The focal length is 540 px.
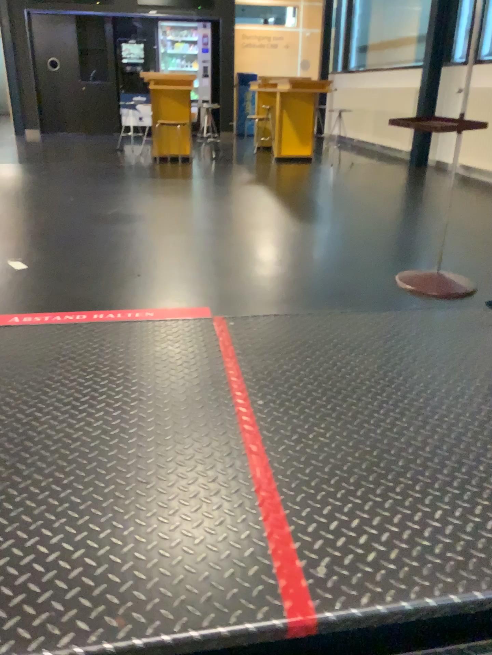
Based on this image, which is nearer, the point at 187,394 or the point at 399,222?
the point at 187,394

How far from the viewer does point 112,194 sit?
167 inches

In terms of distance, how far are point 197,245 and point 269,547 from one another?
2.12 metres

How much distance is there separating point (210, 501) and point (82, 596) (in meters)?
0.31

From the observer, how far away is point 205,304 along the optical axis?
214 centimetres

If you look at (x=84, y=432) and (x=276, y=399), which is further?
(x=276, y=399)

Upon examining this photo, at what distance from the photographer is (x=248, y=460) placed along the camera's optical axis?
126 centimetres

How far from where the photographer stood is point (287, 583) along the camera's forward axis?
937mm

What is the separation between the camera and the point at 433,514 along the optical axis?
43.5 inches

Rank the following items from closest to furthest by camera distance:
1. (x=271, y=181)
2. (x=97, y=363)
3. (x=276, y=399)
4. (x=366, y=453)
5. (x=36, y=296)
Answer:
(x=366, y=453), (x=276, y=399), (x=97, y=363), (x=36, y=296), (x=271, y=181)

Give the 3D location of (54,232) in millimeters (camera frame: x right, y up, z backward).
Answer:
(-1125, 516, -3172)

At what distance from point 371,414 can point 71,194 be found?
11.4 ft

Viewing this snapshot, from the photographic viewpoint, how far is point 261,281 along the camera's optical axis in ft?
7.93

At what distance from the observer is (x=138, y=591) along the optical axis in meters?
0.92

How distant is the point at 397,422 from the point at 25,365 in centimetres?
111

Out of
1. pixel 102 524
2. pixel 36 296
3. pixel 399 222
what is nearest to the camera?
pixel 102 524

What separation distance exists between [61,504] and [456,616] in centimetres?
79

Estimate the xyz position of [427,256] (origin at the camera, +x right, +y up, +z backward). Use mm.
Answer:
(952, 336, -2803)

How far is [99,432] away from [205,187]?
3519mm

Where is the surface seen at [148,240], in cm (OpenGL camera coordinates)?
(-54, 45, -302)

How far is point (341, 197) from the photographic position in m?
4.27

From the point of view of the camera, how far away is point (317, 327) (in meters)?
1.97

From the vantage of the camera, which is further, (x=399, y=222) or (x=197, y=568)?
(x=399, y=222)
